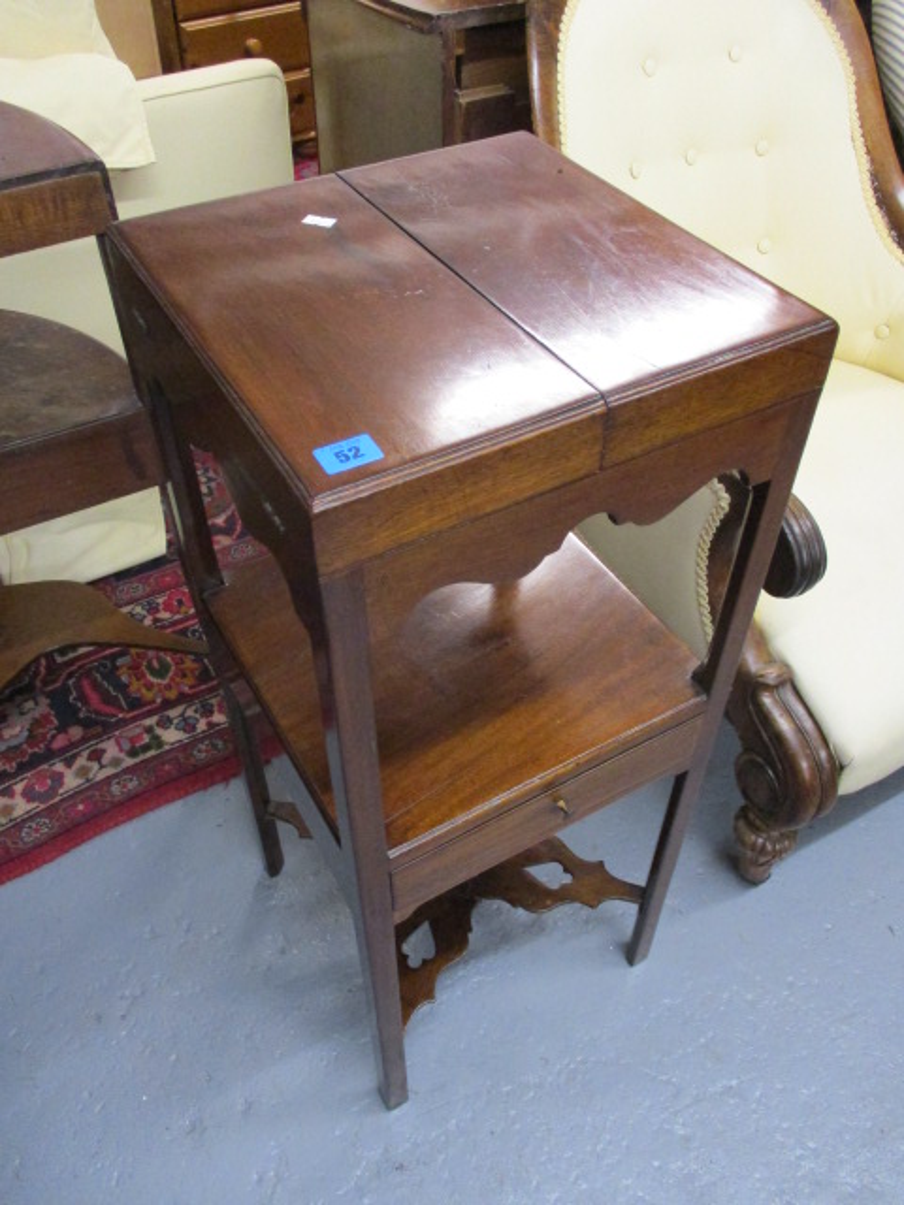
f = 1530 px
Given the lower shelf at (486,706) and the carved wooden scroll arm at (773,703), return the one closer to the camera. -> The lower shelf is in front.
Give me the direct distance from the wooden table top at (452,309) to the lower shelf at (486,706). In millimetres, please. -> That's roughly 391 mm.
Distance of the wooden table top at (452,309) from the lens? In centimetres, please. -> It's roughly 119.1 cm from the lens.
